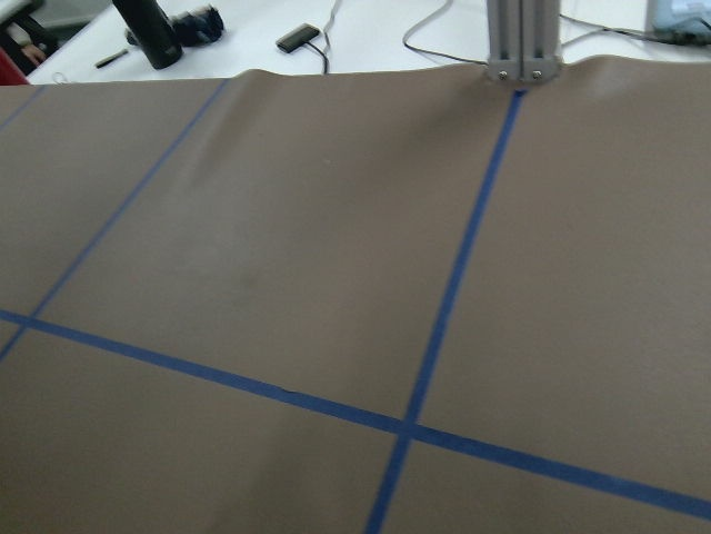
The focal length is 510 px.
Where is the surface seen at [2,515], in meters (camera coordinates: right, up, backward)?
(-0.265, -0.188, -0.382)

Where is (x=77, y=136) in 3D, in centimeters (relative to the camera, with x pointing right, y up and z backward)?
(-39.3, 18.2, -72.2)

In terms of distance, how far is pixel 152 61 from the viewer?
3.359ft

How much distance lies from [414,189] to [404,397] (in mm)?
200

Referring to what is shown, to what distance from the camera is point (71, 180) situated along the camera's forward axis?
2.135 ft

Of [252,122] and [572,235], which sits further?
[252,122]

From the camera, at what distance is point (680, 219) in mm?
374

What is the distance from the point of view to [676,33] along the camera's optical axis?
630 millimetres

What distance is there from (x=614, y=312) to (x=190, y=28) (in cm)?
99.0

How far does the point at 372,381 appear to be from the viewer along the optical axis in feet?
1.198

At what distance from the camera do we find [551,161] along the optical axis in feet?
1.453

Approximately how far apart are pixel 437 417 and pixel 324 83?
439 mm

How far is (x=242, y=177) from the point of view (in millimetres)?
553

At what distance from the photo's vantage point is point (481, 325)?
368mm

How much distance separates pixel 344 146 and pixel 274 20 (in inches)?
24.97

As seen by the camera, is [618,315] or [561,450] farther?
[618,315]

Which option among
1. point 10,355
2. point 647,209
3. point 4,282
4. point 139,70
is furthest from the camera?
point 139,70

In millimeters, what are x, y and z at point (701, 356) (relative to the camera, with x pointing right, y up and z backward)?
(212, -56, -314)

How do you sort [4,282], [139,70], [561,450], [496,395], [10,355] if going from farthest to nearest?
[139,70] > [4,282] > [10,355] > [496,395] > [561,450]

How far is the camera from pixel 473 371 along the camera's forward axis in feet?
1.145

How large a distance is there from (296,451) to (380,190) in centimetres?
24.5

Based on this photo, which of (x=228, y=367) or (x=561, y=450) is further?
(x=228, y=367)

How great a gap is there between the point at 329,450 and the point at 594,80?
1.358ft
